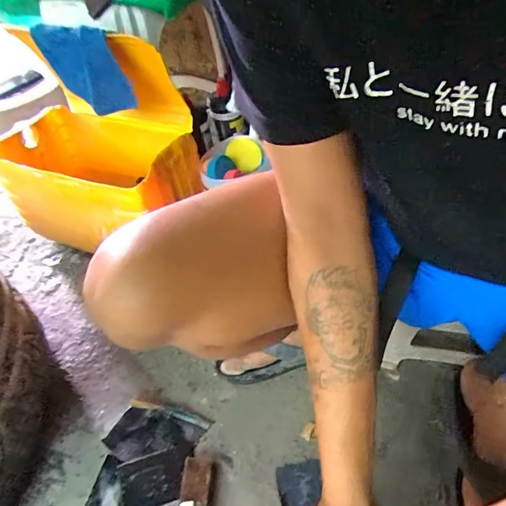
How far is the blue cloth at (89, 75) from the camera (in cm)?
73.7
